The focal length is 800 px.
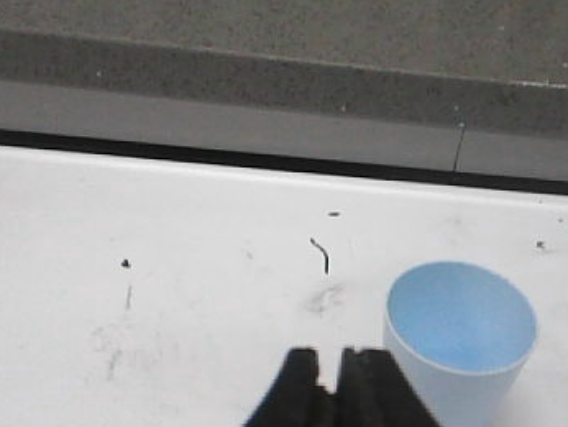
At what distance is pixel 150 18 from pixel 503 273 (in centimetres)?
29.7

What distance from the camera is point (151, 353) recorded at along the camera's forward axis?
462 mm

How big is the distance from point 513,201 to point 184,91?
25.0 cm

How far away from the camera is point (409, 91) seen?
21.45 inches

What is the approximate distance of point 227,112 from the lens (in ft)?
1.88

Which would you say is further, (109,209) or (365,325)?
(109,209)

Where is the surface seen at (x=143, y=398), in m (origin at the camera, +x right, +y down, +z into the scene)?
(-0.075, 0.099, 0.438)

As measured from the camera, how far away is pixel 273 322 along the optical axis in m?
0.48

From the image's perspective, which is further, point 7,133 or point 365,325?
point 7,133

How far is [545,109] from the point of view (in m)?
0.54

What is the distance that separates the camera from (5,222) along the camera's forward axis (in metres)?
0.54

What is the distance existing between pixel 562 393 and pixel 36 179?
37.3 centimetres

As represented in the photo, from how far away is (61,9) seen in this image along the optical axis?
0.57 metres

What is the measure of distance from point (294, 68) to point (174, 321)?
186 millimetres

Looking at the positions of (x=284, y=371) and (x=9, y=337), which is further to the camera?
(x=9, y=337)

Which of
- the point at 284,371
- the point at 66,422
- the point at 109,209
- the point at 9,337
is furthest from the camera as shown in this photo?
the point at 109,209

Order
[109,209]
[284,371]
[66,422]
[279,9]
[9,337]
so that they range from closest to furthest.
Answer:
[284,371], [66,422], [9,337], [109,209], [279,9]

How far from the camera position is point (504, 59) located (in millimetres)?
558

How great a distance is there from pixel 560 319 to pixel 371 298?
121mm

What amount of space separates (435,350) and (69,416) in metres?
0.20

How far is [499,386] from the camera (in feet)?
1.23

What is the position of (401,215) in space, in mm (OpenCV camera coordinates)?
(83, 2, 565)

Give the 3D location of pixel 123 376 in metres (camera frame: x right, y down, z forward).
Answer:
(-0.087, 0.089, 0.448)
